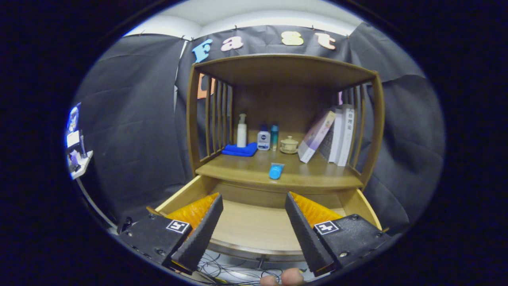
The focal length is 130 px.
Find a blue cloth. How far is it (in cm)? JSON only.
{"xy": [231, 150], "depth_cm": 54.9}
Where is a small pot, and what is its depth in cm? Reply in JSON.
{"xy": [288, 143], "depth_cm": 55.6}
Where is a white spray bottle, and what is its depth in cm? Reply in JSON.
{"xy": [242, 126], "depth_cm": 61.6}
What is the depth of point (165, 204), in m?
0.21
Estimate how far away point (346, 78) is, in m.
0.31
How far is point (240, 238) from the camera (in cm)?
22.7
